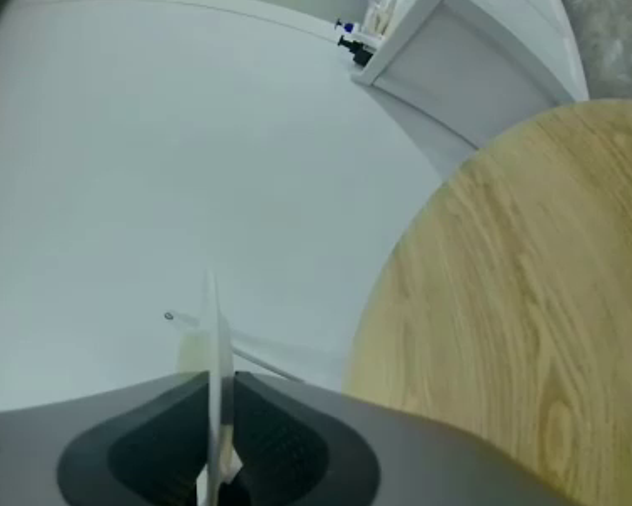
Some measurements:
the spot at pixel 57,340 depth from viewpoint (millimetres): 629
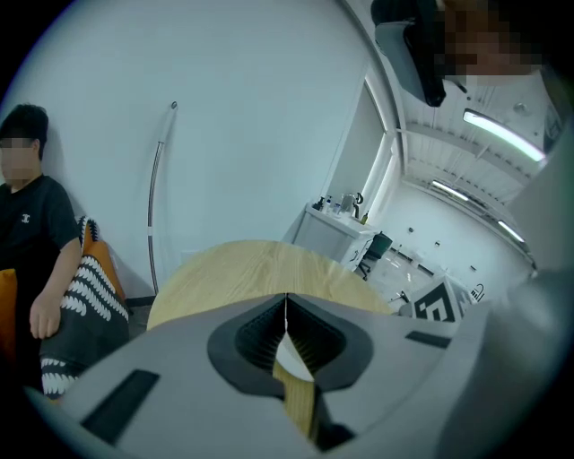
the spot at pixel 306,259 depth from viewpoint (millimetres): 483
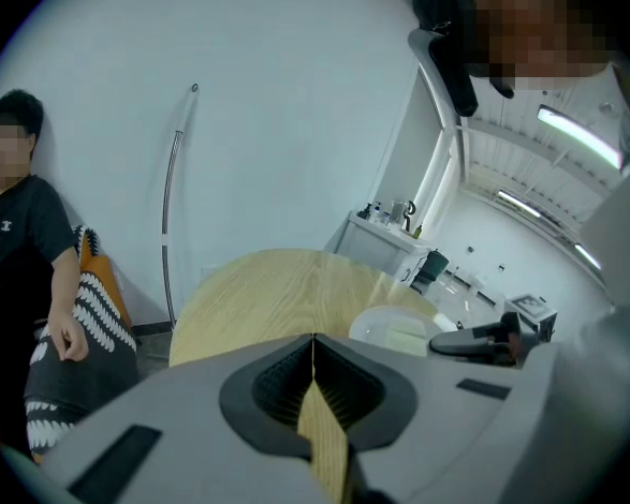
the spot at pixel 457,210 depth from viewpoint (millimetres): 3877
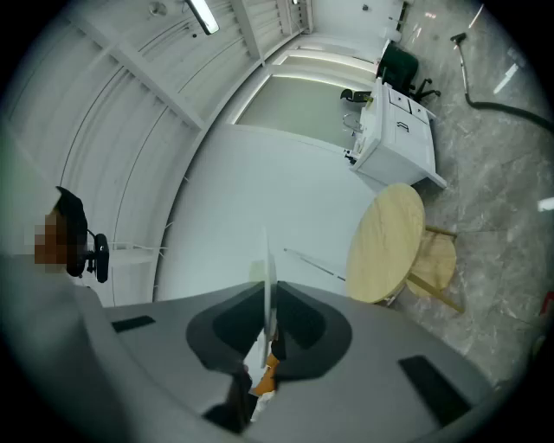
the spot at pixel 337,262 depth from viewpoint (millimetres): 1159
